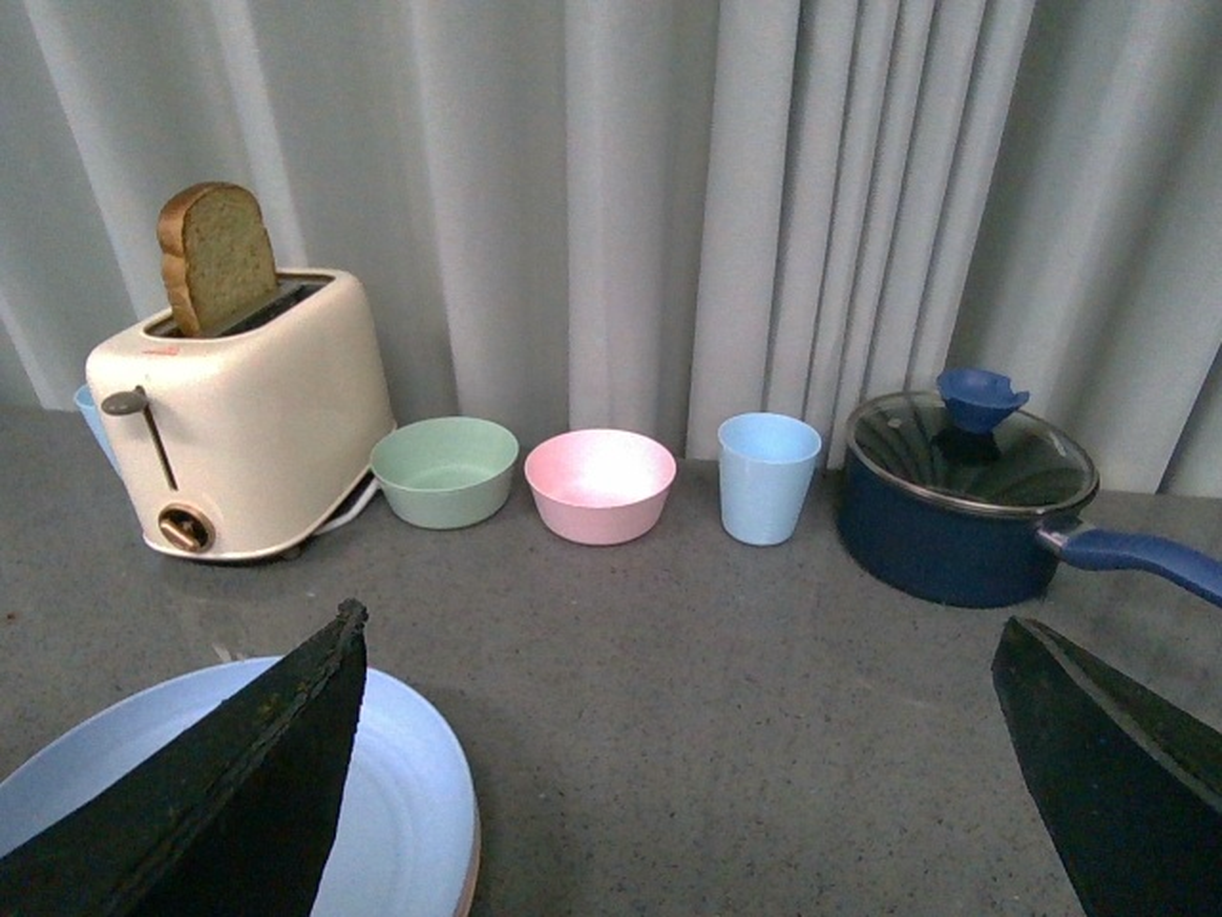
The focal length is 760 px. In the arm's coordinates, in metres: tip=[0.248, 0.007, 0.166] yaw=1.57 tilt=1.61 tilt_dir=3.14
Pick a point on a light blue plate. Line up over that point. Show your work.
Light blue plate: at (413, 803)
Spot straight below the gripper: below the picture
Error right in the picture ≈ -0.111 m
Error up in the picture ≈ 0.168 m
Picture right, in the arm's axes = (cos(yaw), sin(yaw)) = (cos(1.57), sin(1.57)) = (0.001, 1.000)
Picture up, in the arm's axes = (-sin(yaw), cos(yaw)) = (-1.000, 0.001)
Move = error right · picture right + error up · picture up = -0.111 · (0.001, 1.000) + 0.168 · (-1.000, 0.001) = (-0.168, -0.111) m
Target = tip + move = (0.248, 0.007) + (-0.168, -0.111) = (0.080, -0.104) m
Distance to move = √((-0.168)² + (-0.111)²) = 0.201 m
Lined up to begin with (within 0.02 m)? 0.201 ≥ 0.02, so no
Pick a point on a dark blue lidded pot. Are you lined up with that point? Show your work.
Dark blue lidded pot: at (970, 495)
Spot straight below the gripper: below the picture
Error right in the picture ≈ 0.216 m
Error up in the picture ≈ 0.343 m
Picture right, in the arm's axes = (cos(yaw), sin(yaw)) = (cos(1.57), sin(1.57)) = (0.001, 1.000)
Picture up, in the arm's axes = (-sin(yaw), cos(yaw)) = (-1.000, 0.001)
Move = error right · picture right + error up · picture up = 0.216 · (0.001, 1.000) + 0.343 · (-1.000, 0.001) = (-0.343, 0.216) m
Target = tip + move = (0.248, 0.007) + (-0.343, 0.216) = (-0.095, 0.223) m
Distance to move = √((-0.343)² + 0.216²) = 0.405 m
Lined up (within 0.02 m)? 0.405 ≥ 0.02, so no
